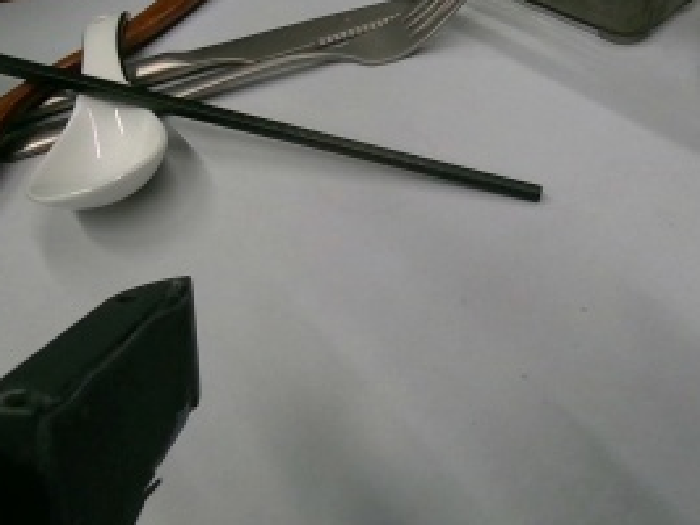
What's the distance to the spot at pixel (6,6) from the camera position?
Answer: 296 millimeters or so.
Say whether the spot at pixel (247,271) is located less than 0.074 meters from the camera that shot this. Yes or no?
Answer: no
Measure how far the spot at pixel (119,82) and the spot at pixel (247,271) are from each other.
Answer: Roughly 91 millimeters.
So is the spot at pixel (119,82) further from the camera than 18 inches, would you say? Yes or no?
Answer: no
